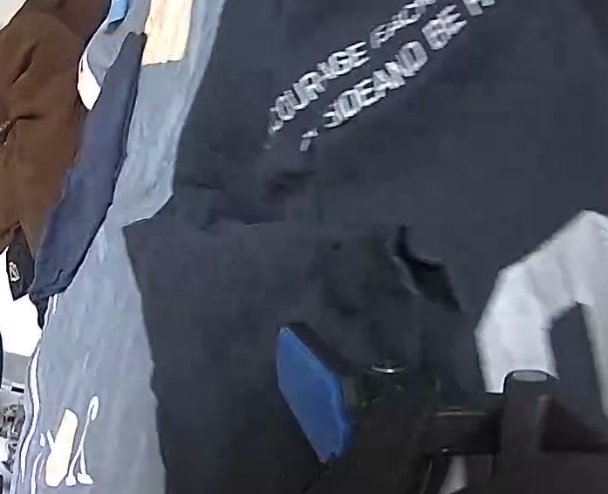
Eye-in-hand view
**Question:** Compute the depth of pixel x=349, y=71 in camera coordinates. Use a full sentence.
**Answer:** The camera depth at pixel x=349, y=71 is 8 in.

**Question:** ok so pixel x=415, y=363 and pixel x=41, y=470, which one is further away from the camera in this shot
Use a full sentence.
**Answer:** Out of pixel x=415, y=363 and pixel x=41, y=470, the one further from the camera is pixel x=41, y=470.

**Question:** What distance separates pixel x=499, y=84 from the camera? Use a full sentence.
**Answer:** Relative to the camera, pixel x=499, y=84 sits at a depth of 6 in.

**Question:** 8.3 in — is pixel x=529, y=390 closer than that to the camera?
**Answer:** Yep

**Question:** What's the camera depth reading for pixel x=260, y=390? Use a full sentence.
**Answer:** Pixel x=260, y=390 sits 8 in from the camera.

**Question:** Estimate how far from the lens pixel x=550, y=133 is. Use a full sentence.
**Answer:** In this image, the depth of pixel x=550, y=133 is roughly 6 in.

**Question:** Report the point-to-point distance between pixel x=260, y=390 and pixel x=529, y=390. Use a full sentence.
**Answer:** The real-world distance between pixel x=260, y=390 and pixel x=529, y=390 is approximately 5 in.

